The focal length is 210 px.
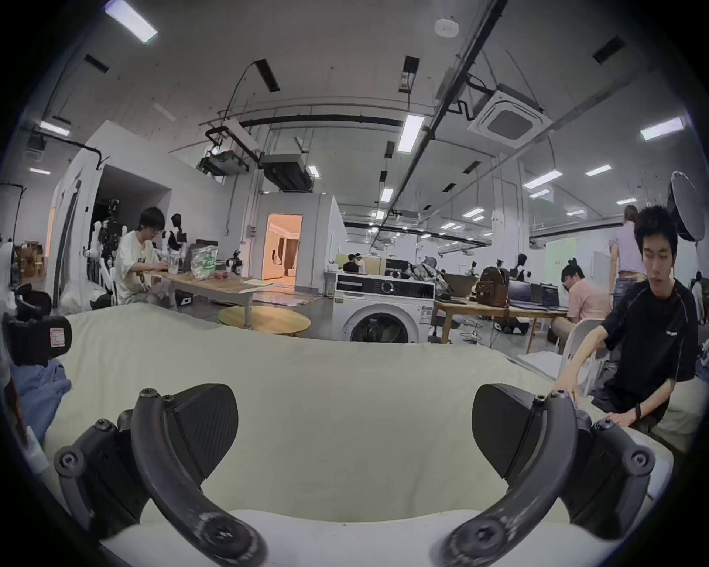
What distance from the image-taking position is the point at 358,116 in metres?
3.044

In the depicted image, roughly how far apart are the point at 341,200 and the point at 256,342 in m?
7.898

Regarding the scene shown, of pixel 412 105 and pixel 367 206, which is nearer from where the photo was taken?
pixel 412 105

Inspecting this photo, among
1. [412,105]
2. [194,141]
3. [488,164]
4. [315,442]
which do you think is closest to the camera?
[315,442]

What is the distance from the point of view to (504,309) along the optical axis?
43.89 inches

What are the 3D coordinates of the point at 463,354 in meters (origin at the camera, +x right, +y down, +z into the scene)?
(0.468, 0.303, 0.795)

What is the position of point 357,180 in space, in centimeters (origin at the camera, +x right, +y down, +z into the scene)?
(12.4, -409.5, 768.1)

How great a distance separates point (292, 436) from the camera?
297mm

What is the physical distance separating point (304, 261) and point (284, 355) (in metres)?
5.681

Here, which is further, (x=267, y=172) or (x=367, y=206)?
(x=367, y=206)

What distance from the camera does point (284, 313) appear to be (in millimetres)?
1846

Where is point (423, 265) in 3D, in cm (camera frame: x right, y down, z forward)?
(51.3, -13.2, 149.9)

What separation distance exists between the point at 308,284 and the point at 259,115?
201.47 inches

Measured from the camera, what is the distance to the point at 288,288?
6.463 metres

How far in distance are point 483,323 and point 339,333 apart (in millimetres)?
4080

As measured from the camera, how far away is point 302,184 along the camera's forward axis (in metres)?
5.536

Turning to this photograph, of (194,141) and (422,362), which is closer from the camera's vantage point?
(422,362)

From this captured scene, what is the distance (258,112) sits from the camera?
3.889m

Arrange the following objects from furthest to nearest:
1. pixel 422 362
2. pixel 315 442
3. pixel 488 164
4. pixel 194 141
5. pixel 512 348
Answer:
pixel 488 164 > pixel 194 141 > pixel 512 348 > pixel 422 362 > pixel 315 442

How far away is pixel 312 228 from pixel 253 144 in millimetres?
2961

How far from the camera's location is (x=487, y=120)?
2016 millimetres

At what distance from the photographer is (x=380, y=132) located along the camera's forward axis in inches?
209.61

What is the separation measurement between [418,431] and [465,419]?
12.3cm
